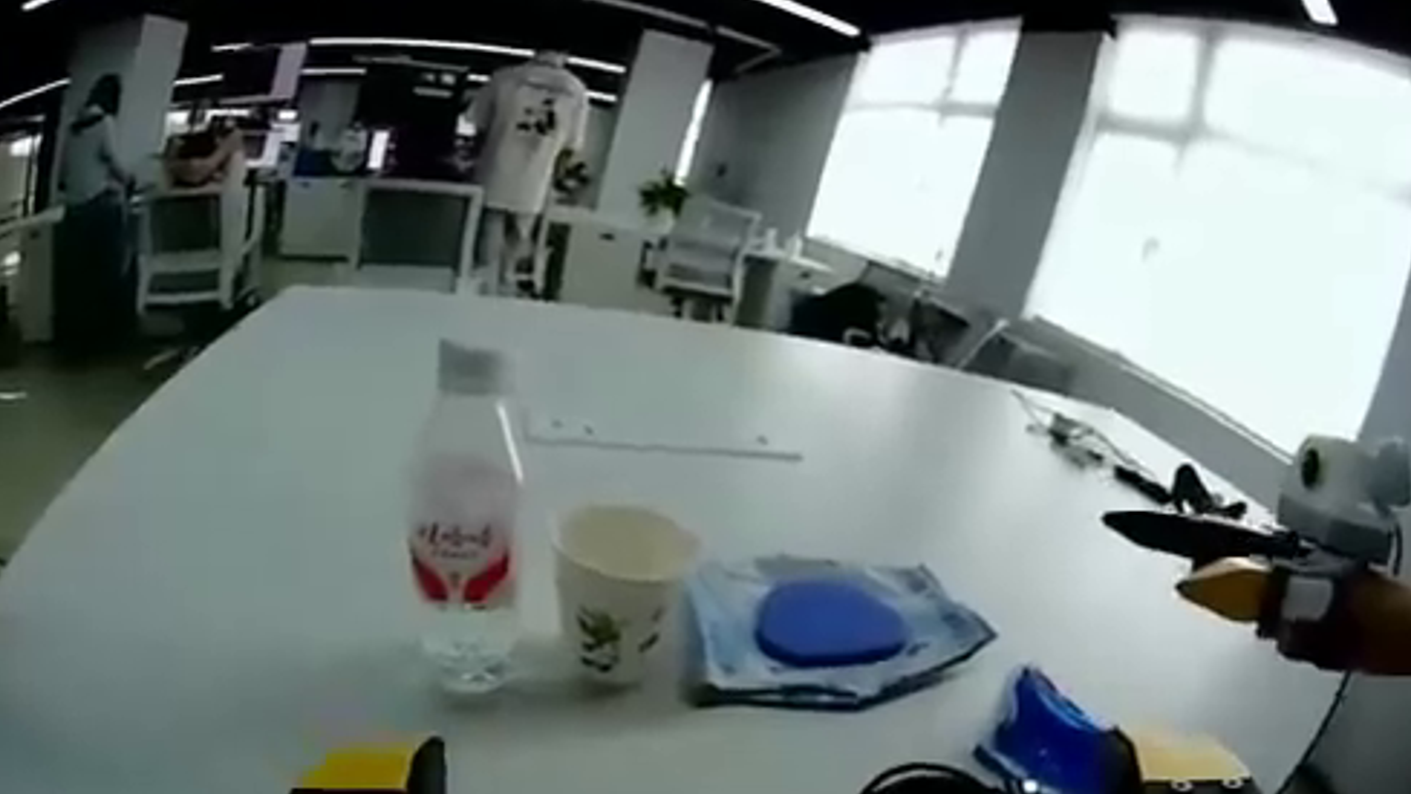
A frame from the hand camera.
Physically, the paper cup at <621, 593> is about 9.5 cm in length.
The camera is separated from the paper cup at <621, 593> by 27.4 cm.
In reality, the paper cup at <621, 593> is 6.0 cm wide.
